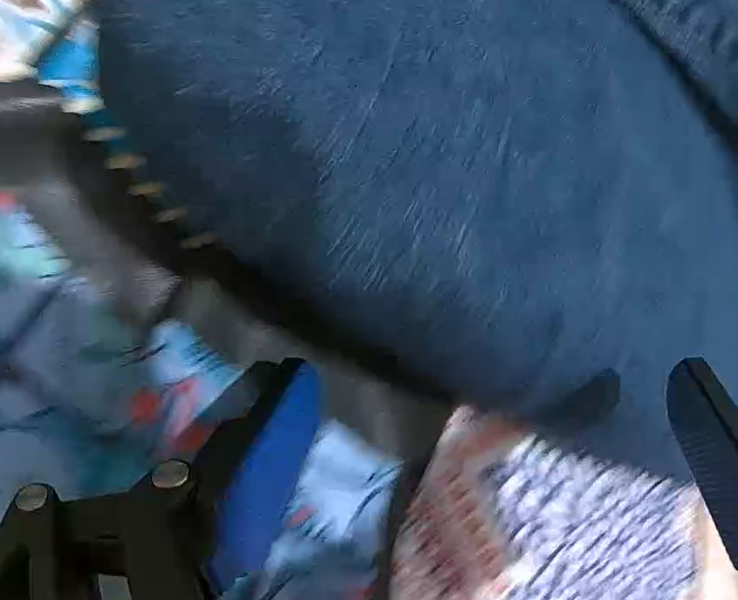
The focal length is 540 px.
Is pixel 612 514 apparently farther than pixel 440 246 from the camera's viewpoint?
Yes

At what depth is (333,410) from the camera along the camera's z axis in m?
0.136

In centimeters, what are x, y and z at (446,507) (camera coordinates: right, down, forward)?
(1.8, 5.6, 13.6)

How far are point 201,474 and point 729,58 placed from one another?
23.1 cm

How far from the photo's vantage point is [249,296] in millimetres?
132

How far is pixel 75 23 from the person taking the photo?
0.412ft

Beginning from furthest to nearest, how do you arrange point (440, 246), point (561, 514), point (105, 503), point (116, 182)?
1. point (561, 514)
2. point (116, 182)
3. point (440, 246)
4. point (105, 503)

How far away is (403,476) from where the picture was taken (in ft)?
0.452

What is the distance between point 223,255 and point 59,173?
5.2 centimetres

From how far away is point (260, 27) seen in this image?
8.5 centimetres

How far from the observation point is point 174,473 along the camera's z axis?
3.12 inches

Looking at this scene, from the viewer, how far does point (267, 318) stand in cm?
13.4

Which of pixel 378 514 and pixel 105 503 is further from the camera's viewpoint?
pixel 378 514

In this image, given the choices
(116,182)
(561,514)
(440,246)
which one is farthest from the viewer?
(561,514)

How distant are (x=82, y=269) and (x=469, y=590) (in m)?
0.128

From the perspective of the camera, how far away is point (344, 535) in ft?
0.414

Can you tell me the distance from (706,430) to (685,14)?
0.175 metres

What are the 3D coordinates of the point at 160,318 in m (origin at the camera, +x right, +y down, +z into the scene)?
(-0.051, 0.006, 0.124)

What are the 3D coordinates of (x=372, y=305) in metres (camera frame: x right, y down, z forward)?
(0.001, 0.001, 0.107)

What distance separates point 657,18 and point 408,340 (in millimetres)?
164

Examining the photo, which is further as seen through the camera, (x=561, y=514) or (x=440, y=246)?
(x=561, y=514)

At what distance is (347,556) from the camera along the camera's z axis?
12.4cm
